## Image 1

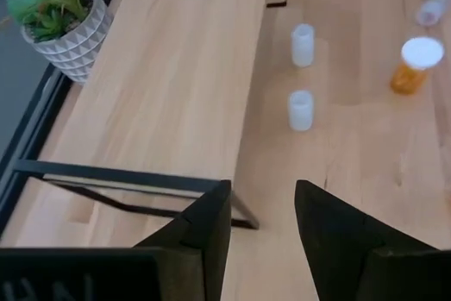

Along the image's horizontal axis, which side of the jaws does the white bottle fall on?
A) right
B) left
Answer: A
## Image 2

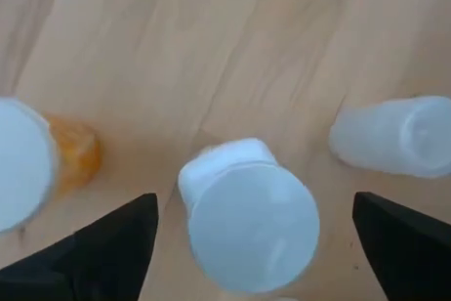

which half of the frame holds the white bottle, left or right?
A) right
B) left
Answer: A
